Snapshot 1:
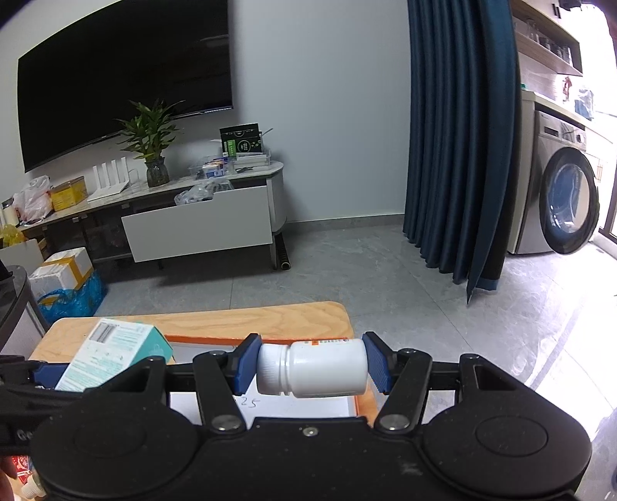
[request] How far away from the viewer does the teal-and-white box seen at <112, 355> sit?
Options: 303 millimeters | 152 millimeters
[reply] 152 millimeters
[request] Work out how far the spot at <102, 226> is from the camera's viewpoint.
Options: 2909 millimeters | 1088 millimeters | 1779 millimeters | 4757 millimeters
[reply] 1088 millimeters
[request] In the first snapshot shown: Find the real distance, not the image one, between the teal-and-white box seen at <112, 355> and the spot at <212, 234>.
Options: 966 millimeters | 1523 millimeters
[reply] 966 millimeters
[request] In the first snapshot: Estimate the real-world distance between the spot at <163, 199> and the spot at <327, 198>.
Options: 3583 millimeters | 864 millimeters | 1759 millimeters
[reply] 864 millimeters
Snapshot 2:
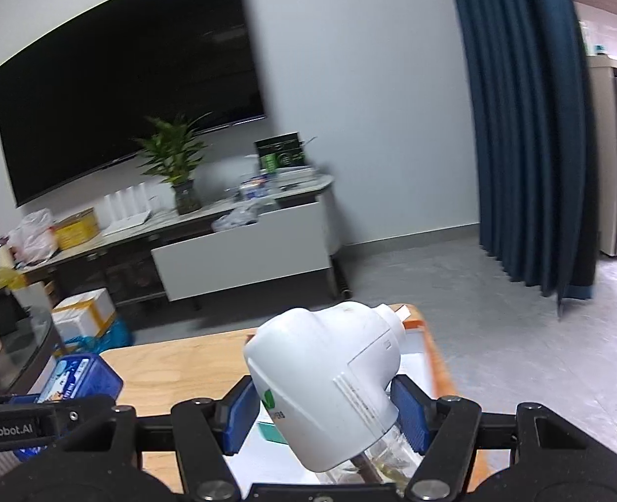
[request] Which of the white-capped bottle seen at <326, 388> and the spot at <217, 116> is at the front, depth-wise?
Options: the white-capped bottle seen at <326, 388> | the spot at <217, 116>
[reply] the white-capped bottle seen at <326, 388>
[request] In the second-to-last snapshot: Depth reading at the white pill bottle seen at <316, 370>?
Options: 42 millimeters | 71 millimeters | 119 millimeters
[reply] 119 millimeters
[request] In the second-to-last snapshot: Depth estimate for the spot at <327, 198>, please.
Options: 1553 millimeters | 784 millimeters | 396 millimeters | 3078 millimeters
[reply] 1553 millimeters
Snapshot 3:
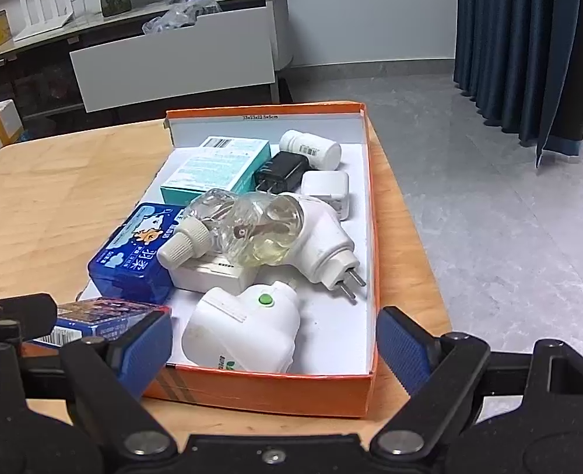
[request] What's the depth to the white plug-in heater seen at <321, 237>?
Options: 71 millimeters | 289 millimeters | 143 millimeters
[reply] 289 millimeters
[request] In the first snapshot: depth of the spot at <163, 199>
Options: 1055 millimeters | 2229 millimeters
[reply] 1055 millimeters
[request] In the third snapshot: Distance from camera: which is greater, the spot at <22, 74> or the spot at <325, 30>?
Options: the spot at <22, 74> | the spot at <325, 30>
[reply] the spot at <325, 30>
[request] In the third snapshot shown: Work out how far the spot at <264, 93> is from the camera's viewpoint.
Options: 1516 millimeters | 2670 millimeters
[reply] 1516 millimeters
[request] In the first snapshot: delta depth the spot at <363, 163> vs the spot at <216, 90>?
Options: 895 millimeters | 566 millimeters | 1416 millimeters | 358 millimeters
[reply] 358 millimeters
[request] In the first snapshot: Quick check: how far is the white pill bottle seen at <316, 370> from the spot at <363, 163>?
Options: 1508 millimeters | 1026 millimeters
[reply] 1508 millimeters
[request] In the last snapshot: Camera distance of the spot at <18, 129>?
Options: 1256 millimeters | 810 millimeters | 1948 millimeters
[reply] 1256 millimeters
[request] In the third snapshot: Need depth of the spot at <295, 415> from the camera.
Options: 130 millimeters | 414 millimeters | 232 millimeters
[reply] 232 millimeters
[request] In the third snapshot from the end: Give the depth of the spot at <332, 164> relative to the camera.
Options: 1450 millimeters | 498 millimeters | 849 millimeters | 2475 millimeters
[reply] 1450 millimeters
